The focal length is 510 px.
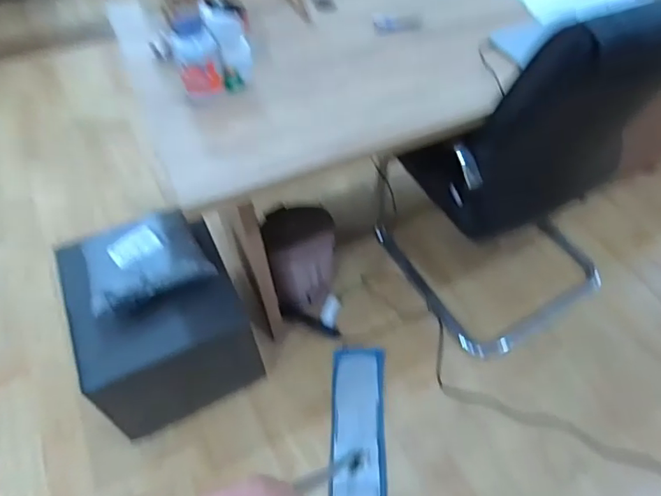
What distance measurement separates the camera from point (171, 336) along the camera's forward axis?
1.282 metres

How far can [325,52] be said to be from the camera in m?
1.336

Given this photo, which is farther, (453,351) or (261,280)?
(453,351)

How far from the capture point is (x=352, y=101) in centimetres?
138.4

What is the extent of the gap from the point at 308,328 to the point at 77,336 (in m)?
0.585

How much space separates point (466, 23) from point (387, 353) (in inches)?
36.79

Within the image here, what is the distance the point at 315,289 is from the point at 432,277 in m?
0.363

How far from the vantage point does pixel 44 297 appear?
5.379 feet

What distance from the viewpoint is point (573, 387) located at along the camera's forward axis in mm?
1393

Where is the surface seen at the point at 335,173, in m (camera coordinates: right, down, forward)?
(0.027, -0.249, 1.662)

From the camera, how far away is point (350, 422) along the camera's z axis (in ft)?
4.512

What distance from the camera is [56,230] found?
183.8cm

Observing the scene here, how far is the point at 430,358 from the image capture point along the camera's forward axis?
1.452m

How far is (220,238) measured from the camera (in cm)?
139.5

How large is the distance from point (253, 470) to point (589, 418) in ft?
2.947

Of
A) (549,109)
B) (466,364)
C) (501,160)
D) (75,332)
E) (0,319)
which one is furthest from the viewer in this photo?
(0,319)

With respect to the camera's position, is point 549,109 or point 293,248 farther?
point 293,248

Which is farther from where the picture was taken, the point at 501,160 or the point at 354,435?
the point at 354,435

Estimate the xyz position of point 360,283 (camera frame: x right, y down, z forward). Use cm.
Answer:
(10.8, 11.1, 165.9)

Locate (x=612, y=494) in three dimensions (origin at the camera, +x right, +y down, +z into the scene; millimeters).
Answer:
(706, 613, 1219)

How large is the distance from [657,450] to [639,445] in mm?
43

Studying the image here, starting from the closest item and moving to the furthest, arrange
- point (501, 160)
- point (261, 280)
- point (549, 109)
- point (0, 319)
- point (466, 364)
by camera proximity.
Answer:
point (549, 109)
point (501, 160)
point (261, 280)
point (466, 364)
point (0, 319)

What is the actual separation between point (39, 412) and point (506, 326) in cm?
129.1
